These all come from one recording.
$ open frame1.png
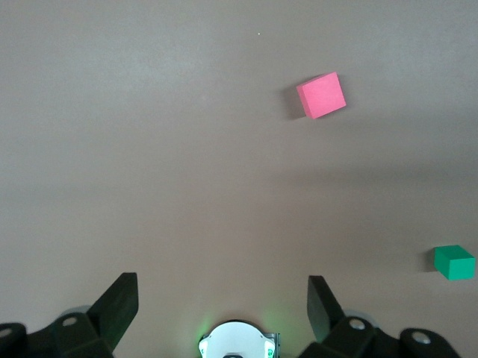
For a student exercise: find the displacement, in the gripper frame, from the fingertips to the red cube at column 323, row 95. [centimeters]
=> right by 14.6 cm / up by 17.9 cm / forward by 33.5 cm
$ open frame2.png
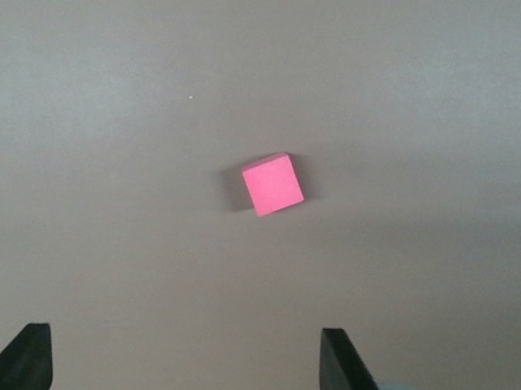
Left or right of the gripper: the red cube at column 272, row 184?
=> right
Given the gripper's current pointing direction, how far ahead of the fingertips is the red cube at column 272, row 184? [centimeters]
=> 39.4 cm
